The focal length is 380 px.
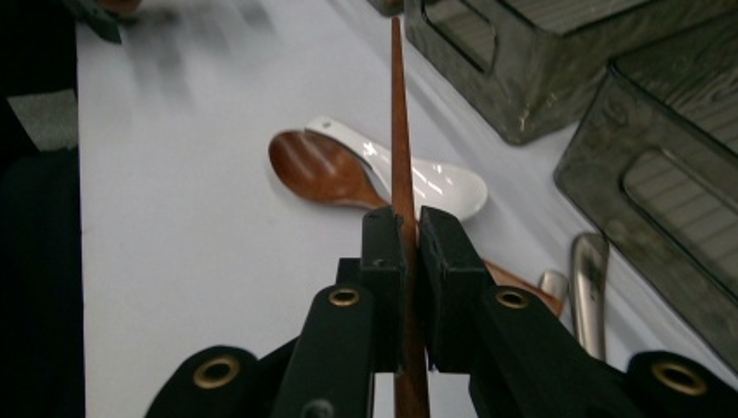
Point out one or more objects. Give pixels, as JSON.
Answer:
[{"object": "slender reddish-brown wooden chopstick", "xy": [399, 112]}]

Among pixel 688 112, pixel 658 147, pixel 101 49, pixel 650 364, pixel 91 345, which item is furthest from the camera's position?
pixel 101 49

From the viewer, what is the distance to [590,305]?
174 mm

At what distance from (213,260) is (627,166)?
21.1cm

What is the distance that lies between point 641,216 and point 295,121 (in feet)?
0.696

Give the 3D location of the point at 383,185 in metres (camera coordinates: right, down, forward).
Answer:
(0.009, -0.014, 0.226)

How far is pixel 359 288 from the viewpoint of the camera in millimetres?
72

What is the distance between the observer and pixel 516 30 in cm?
19.0

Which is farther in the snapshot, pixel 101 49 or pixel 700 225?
pixel 101 49

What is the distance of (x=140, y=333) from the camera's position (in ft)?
0.626

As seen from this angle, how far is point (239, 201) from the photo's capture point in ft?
0.765

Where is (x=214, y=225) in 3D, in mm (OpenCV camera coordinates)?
(-91, 10, 224)

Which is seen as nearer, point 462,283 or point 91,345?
point 462,283

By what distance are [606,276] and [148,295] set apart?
23.5cm

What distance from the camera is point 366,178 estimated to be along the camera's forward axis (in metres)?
0.220

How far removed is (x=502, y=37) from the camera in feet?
0.659

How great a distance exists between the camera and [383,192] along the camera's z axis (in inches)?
8.82

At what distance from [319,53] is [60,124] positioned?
1096 mm
